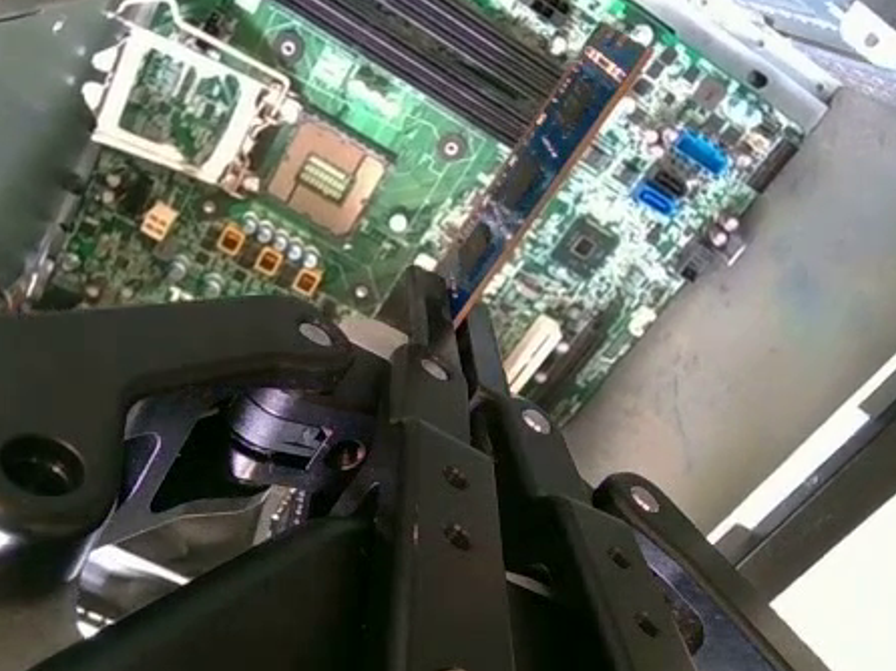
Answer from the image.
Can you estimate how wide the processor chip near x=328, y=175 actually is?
approx. 3.9 centimetres

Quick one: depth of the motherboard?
approx. 31.3 centimetres

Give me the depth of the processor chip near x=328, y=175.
approx. 33.1 centimetres

